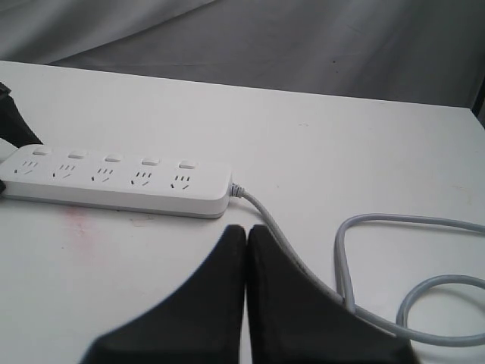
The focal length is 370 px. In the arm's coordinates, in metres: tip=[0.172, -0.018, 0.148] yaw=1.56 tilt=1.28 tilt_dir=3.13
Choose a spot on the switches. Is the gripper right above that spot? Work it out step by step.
Switches: pixel (111, 159)
Where the gripper would land: below the picture
Gap right in the picture ≈ -0.143 m
Gap up in the picture ≈ 0.270 m
Picture right, in the arm's axes = (cos(yaw), sin(yaw)) = (cos(1.56), sin(1.56)) = (0.011, 1.000)
Picture up, in the arm's axes = (-sin(yaw), cos(yaw)) = (-1.000, 0.011)
Move = gap right × picture right + gap up × picture up = -0.143 × (0.011, 1.000) + 0.270 × (-1.000, 0.011) = (-0.272, -0.140) m
New position = tip + move = (0.172, -0.018) + (-0.272, -0.140) = (-0.100, -0.158) m
Length of the move = √((-0.272)² + (-0.140)²) = 0.306 m
Lined up (within 0.02 m)? 0.306 ≥ 0.02, so no
